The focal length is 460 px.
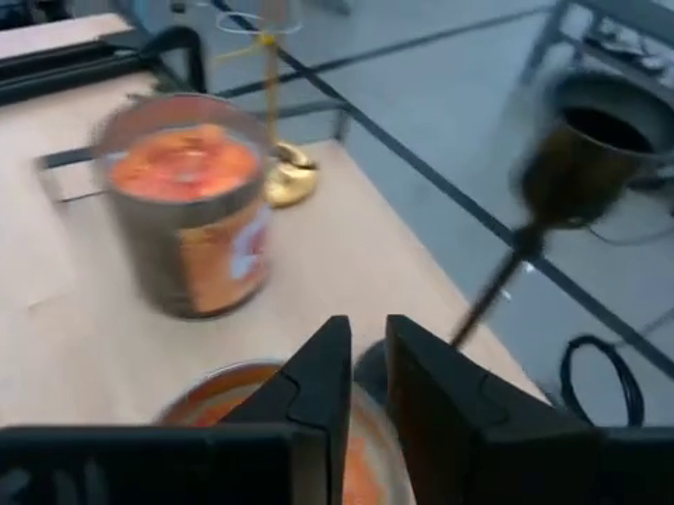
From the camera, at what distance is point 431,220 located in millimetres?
1757

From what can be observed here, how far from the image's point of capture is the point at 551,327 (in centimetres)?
151.2

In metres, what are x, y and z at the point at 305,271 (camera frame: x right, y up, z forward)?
(-0.019, -0.011, 0.268)

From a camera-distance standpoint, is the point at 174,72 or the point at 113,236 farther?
the point at 174,72

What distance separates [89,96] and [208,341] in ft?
1.634

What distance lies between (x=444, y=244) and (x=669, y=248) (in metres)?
0.948

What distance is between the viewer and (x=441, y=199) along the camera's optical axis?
184.2 cm

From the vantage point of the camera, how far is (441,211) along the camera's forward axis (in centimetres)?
180.5

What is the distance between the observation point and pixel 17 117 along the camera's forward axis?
0.535 metres

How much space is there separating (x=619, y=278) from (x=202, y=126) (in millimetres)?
1863

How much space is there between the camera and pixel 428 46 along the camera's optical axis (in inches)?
105.66

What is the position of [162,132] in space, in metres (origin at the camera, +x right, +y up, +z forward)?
(-0.084, 0.057, 0.214)

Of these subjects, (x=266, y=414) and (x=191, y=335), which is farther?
(x=191, y=335)

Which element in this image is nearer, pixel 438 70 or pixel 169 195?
pixel 169 195

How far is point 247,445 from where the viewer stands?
0.112 feet

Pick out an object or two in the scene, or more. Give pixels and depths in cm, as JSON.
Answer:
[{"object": "black stemmed holder", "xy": [593, 147], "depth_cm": 9.5}]

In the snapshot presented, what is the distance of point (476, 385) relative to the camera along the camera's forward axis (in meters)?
0.070

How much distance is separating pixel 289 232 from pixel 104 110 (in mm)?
422
